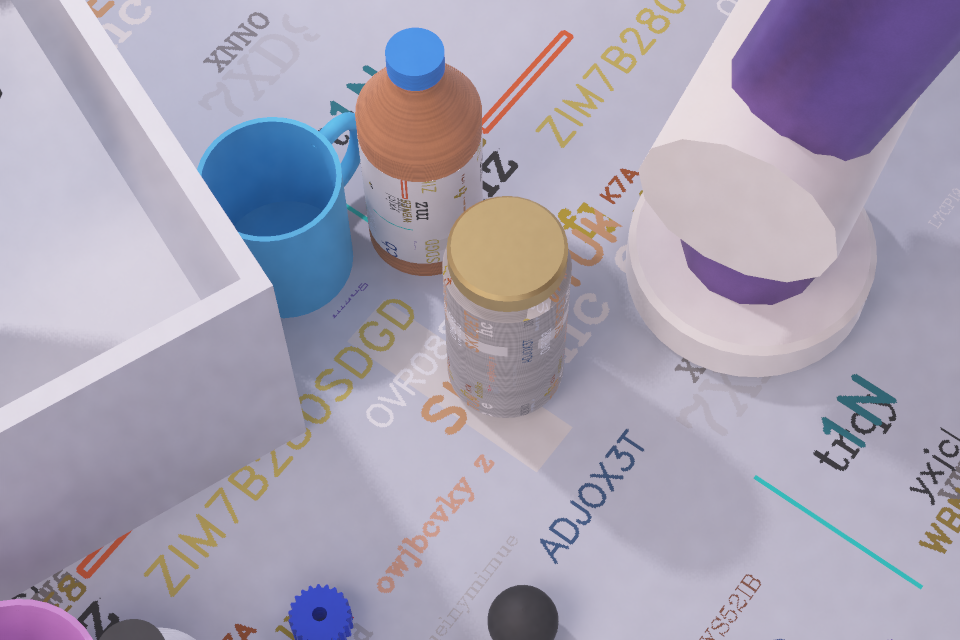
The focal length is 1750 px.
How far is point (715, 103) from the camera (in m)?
0.84
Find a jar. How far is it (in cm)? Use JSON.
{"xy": [506, 305], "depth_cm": 85.7}
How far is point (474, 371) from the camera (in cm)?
92.8
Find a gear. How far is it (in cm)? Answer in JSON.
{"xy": [318, 609], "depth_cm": 91.0}
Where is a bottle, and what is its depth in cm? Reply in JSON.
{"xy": [418, 151], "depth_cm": 90.8}
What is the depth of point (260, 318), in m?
0.84
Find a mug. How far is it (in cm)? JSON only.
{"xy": [285, 196], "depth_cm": 103.3}
